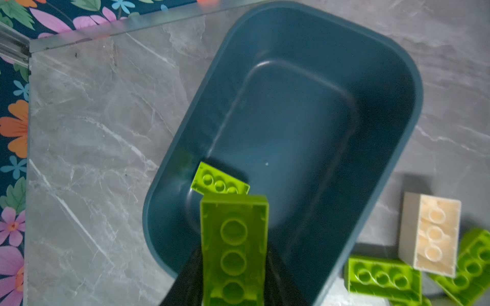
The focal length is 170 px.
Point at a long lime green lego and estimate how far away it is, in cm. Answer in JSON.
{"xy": [233, 215], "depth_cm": 7.7}
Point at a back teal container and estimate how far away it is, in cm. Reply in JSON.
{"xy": [302, 116], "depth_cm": 19.7}
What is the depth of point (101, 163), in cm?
24.2
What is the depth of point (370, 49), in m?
0.140
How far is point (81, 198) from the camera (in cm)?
24.4
